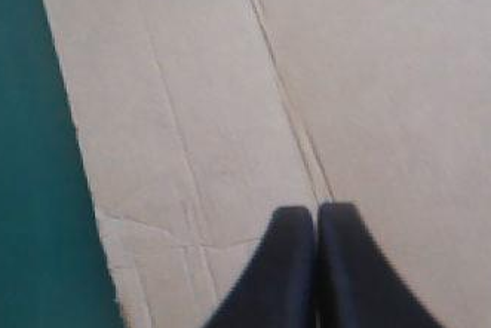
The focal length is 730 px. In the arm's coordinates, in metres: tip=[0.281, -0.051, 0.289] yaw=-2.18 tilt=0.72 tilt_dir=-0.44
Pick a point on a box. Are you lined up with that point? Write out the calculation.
Box: at (463, 42)
Going straight down, the gripper lands at: (389, 302)
Gap right in the image ~ 0.043 m
Gap up in the image ~ 0.117 m
Image right, in the arm's axes = (cos(yaw), sin(yaw)) = (cos(-2.18), sin(-2.18)) = (-0.572, -0.820)
Image up, in the arm's axes = (-sin(yaw), cos(yaw)) = (0.820, -0.572)
Move = gap right * image right + gap up * image up = 0.043 * (-0.572, -0.820) + 0.117 * (0.820, -0.572) = (0.071, -0.102) m
Goal = tip + move = (0.281, -0.051) + (0.071, -0.102) = (0.352, -0.153) m
Distance to move = sqrt(0.071**2 + (-0.102)**2) = 0.124 m
Lined up (within 0.02 m)? 0.124 >= 0.02, so no
